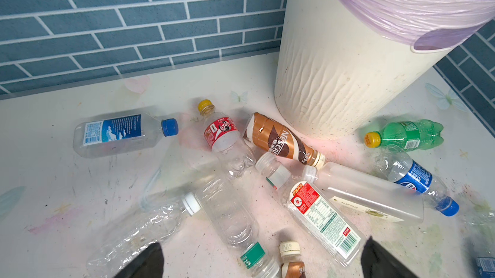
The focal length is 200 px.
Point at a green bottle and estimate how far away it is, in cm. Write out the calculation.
Position in the image: (414, 135)
Edge pixels: (364, 139), (439, 133)
Span in pixels = √((439 - 364)² + (139 - 133)²) = 75 px
Physical span ≈ 15.4 cm
Depth = focal length × physical span / span in pixels = 200 × 15.4 / 75 = 41.1 cm
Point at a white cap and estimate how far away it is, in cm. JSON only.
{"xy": [191, 204], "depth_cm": 32.5}
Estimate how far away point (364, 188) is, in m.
0.353
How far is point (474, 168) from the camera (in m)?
0.464
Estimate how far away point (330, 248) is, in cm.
30.2
